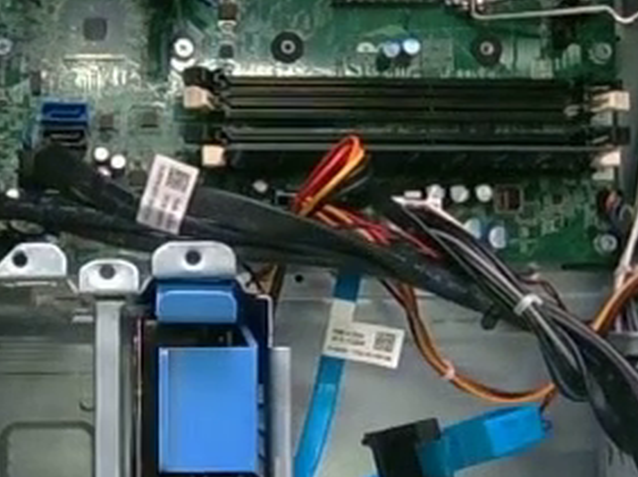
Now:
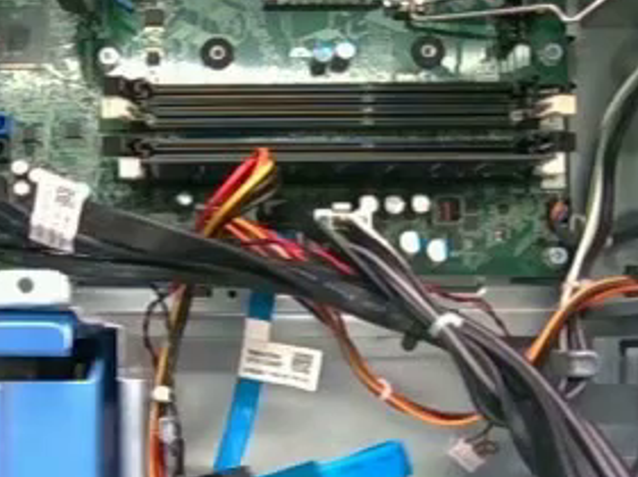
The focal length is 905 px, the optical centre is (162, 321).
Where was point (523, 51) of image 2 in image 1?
[575, 50]
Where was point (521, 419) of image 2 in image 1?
[602, 393]
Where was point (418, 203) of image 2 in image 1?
[481, 192]
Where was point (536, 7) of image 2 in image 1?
[592, 9]
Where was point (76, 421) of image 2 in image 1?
[241, 384]
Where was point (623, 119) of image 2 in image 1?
out of view
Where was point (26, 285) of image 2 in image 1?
[193, 257]
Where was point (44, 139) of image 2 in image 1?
[120, 127]
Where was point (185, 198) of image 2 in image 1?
[261, 186]
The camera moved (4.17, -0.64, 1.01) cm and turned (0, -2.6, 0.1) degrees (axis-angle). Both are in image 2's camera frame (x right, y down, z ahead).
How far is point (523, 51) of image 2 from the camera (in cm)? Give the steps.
Match in image 1: (575, 50)
Lens distortion: small
Without the rotation = (575, 50) rotated by (0, 2.6, -0.1) degrees = (625, 43)
Disparity in x = 625 - 523 = 102 px
Pixels from centre = 625 - 162 = 463 px
Depth = (focal length * move right - pixels from centre * move ahead) / disparity = (905 * 4.17 - 463 * 1.01) / 102 = (3773.85 - 467.63) / 102 = 3306.22 / 102 = 32.4 cm
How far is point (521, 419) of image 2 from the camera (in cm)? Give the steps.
Match in image 1: (602, 393)
Lens distortion: small
Without the rotation = (602, 393) rotated by (0, 2.6, -0.1) degrees = (654, 394)
Disparity in x = 654 - 521 = 133 px
Pixels from centre = 654 - 162 = 492 px
Depth = (focal length * move right - pixels from centre * move ahead) / disparity = (905 * 4.17 - 492 * 1.01) / 133 = (3773.85 - 496.92) / 133 = 3276.93 / 133 = 24.6 cm
